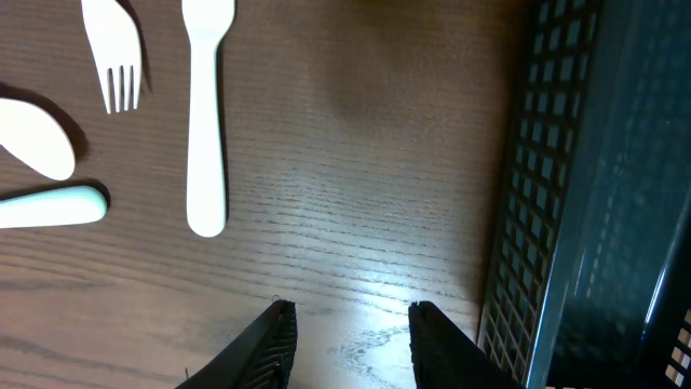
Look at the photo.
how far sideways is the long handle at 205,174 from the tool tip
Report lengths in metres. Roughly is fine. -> 0.08 m to the left
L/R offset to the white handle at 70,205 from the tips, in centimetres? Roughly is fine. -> 16 cm to the left
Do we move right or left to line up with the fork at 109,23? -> left
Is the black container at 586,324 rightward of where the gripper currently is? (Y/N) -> Y
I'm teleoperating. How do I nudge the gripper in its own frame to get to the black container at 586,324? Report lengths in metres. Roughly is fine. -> 0.15 m to the right, then 0.09 m down, then 0.09 m forward
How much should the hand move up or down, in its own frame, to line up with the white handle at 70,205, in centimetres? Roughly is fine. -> 2 cm down
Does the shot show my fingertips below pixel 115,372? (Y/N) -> N
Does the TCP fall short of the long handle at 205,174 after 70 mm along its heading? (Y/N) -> Y
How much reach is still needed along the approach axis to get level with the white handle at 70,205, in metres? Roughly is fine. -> 0.11 m
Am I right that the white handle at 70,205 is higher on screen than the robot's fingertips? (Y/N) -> Y
